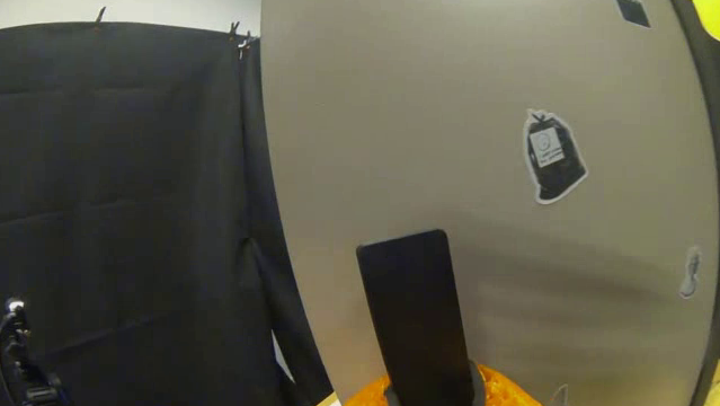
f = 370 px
Input: The surface at (454, 108) and the surface at (156, 282): which is further from the camera?
[A] the surface at (454, 108)
[B] the surface at (156, 282)
Output: B
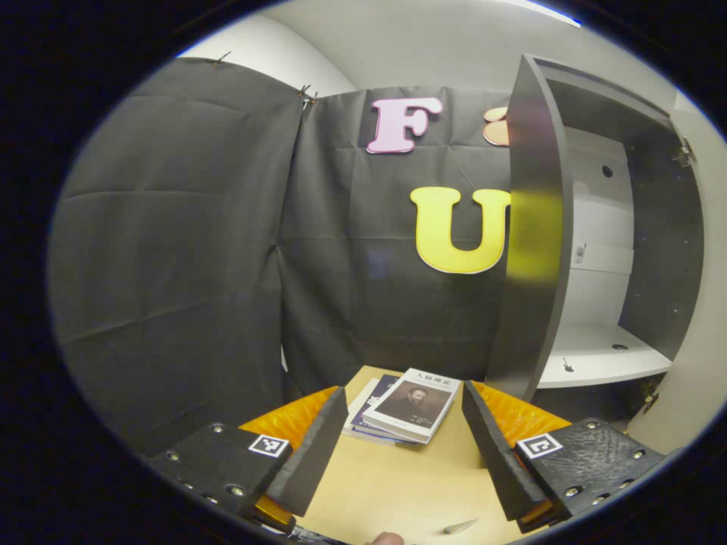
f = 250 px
Input: The books at pixel (409, 406) and the surface at (326, 431): which is further from the camera?
[A] the books at pixel (409, 406)
[B] the surface at (326, 431)
Output: A
